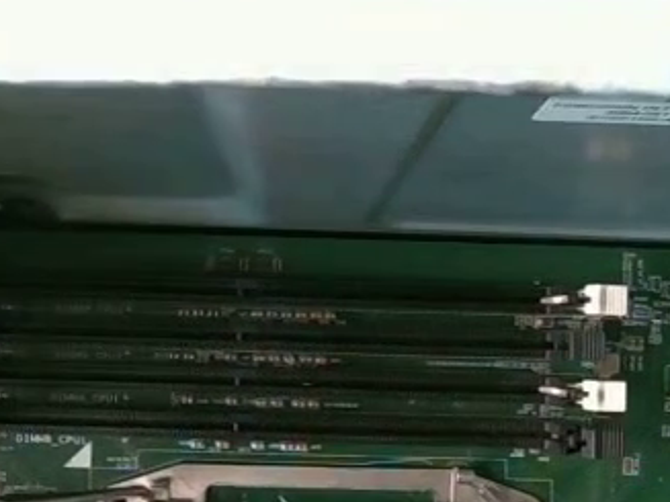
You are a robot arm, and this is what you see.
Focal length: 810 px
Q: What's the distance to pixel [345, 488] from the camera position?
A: 183 millimetres from the camera.
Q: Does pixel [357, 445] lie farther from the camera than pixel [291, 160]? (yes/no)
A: Yes.
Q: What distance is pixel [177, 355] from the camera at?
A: Depth: 185 millimetres.
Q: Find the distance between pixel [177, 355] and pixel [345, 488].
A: roughly 49 millimetres
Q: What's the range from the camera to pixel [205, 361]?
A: 185 millimetres or so.
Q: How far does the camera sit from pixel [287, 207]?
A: I'd estimate 166 millimetres.
